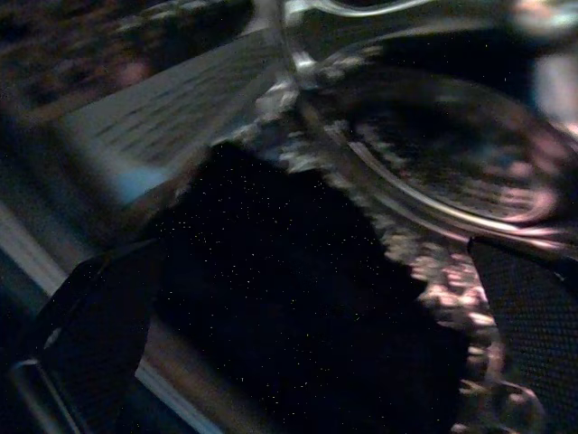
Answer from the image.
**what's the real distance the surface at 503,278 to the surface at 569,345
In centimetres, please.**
about 2.2 cm

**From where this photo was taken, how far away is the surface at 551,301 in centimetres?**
about 7.2 cm

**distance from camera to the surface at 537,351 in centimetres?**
about 7.6 cm

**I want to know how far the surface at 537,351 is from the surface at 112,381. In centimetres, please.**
about 9.2 cm

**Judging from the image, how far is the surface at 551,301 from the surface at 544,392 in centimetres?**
about 2.0 cm

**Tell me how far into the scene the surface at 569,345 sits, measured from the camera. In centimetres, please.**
about 6.9 cm

